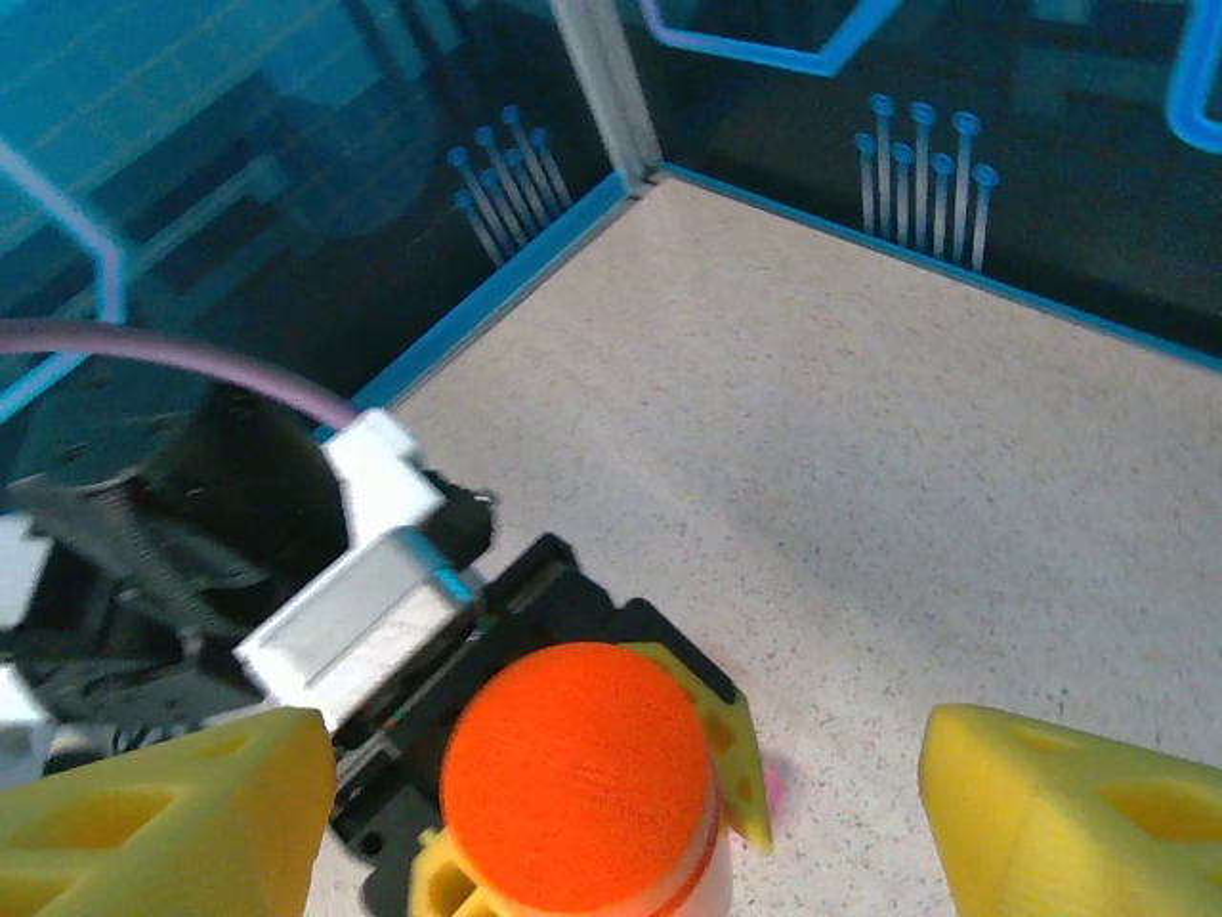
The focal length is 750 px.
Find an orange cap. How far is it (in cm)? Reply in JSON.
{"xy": [575, 768], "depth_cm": 13.3}
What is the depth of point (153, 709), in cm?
26.6
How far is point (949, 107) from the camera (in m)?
0.549
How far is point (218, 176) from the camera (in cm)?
63.5
